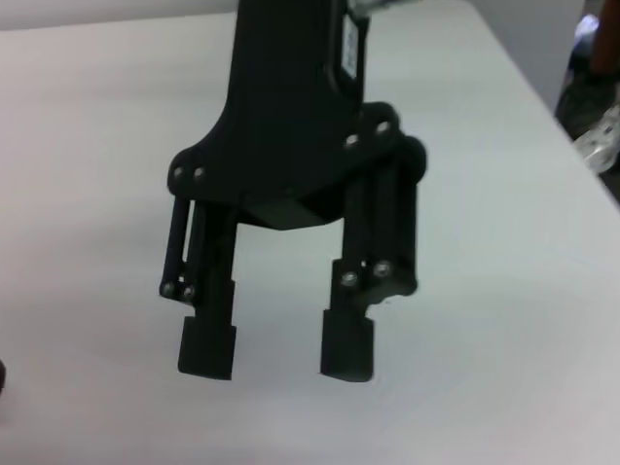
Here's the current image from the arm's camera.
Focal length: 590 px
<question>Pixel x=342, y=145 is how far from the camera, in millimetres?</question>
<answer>168 mm</answer>
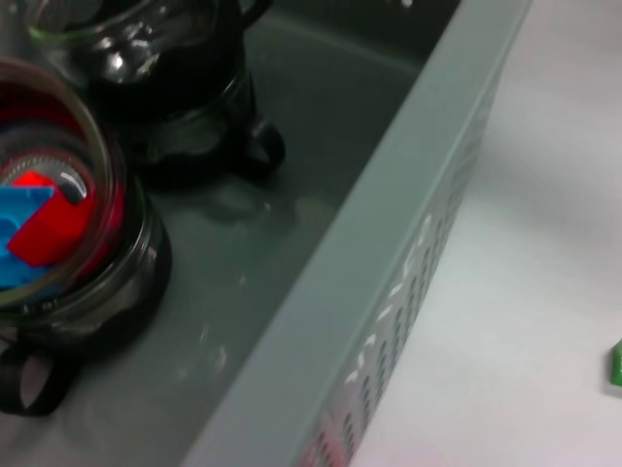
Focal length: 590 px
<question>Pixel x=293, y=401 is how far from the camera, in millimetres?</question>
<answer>70 mm</answer>
